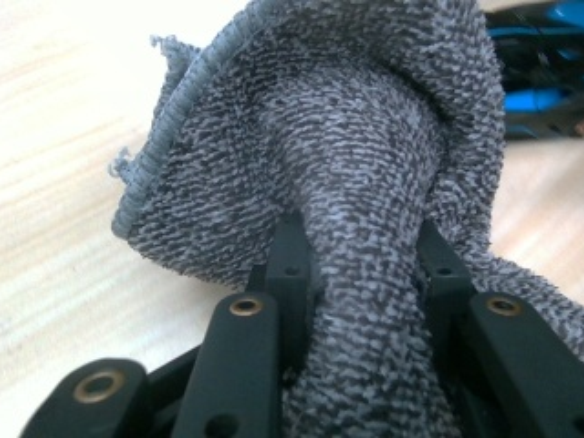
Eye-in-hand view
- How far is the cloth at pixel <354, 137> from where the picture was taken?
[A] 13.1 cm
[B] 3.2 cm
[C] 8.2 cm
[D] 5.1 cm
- [C] 8.2 cm
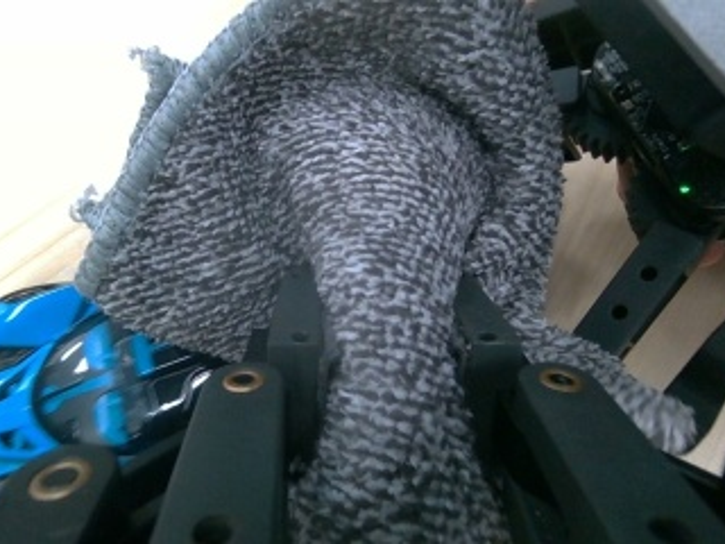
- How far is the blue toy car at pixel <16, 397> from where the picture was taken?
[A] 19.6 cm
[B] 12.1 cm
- [B] 12.1 cm
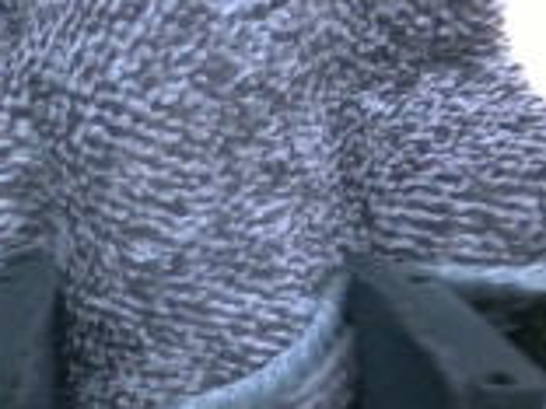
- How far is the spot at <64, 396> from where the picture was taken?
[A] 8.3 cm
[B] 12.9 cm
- [A] 8.3 cm
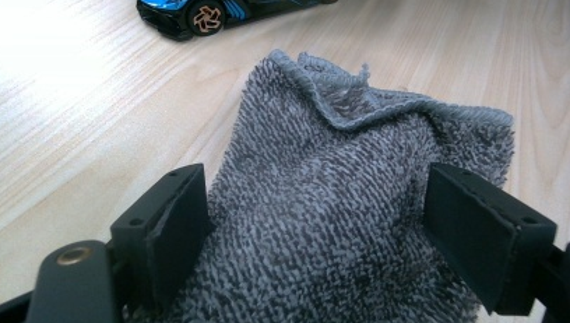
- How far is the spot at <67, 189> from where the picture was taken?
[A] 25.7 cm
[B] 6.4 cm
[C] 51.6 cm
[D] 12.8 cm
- [D] 12.8 cm
